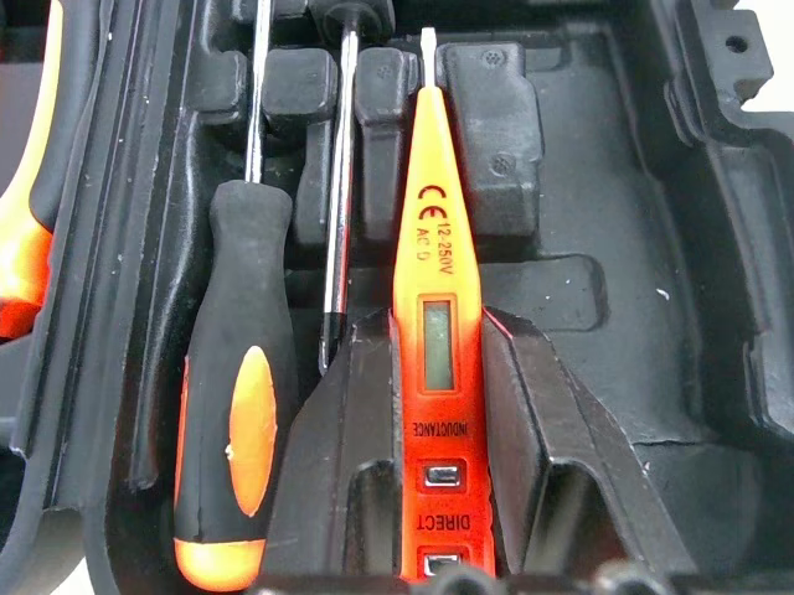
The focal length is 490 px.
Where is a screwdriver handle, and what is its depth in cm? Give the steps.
Pixel: (241, 377)
Opposite edges: (185, 381), (297, 394)
Size in pixels = √((297 - 185)² + (394 - 381)²) = 113 px
Physical size ≈ 2.1 cm
Distance = focal length × physical size / size in pixels = 490 × 2.1 / 113 = 9.1 cm
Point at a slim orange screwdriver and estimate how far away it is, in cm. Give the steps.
Pixel: (448, 515)
Opposite edges: (393, 305), (480, 302)
Size in pixels = √((480 - 393)² + (305 - 302)²) = 87 px
Physical size ≈ 1.6 cm
Distance = focal length × physical size / size in pixels = 490 × 1.6 / 87 = 9.0 cm
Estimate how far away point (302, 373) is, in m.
0.110
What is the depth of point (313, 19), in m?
0.125
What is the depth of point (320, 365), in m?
0.105
